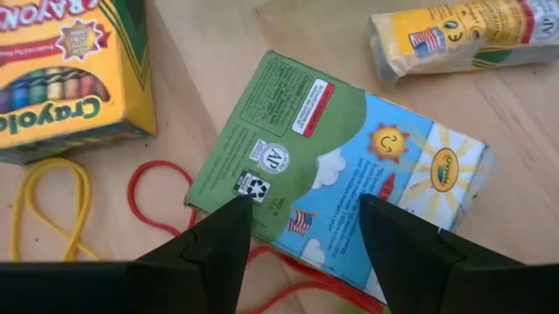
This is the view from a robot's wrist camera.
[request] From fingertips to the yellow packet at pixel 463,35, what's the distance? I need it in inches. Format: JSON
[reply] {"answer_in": 4.0}
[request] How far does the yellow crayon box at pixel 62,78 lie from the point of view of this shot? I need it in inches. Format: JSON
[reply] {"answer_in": 4.9}
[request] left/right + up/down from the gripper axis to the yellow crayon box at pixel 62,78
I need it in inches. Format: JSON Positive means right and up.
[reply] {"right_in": -4.3, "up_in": 1.8}
